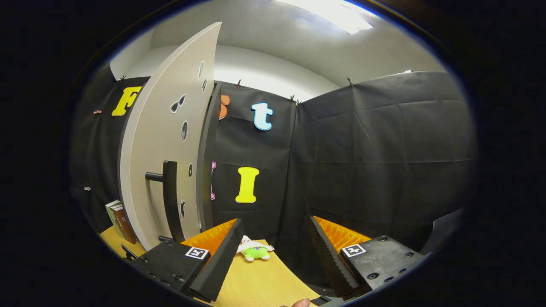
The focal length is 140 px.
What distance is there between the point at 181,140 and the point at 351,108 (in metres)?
0.93

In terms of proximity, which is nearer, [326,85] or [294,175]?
[294,175]

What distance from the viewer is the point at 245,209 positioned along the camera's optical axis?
1035 mm

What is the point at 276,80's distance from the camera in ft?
4.29

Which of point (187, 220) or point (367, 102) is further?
point (367, 102)

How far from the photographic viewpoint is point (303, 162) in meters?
1.11

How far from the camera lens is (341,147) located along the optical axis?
799 mm

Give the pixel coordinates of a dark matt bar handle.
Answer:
(170, 200)

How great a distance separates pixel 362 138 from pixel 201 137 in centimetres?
79.9

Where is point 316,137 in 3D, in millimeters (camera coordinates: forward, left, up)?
(1021, -335, 175)

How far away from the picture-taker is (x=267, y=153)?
1.17m

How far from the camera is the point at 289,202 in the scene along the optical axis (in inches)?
45.82

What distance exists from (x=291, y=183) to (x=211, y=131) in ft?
2.92

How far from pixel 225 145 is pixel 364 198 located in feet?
3.25

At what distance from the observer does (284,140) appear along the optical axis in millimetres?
1261

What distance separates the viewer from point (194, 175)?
1.168 ft

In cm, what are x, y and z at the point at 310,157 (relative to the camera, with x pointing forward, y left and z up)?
(104.2, -28.9, -0.7)

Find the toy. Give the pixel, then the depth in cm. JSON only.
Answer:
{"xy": [254, 249], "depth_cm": 56.2}

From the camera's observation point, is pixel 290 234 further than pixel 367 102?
Yes

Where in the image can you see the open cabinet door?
[166, 140]
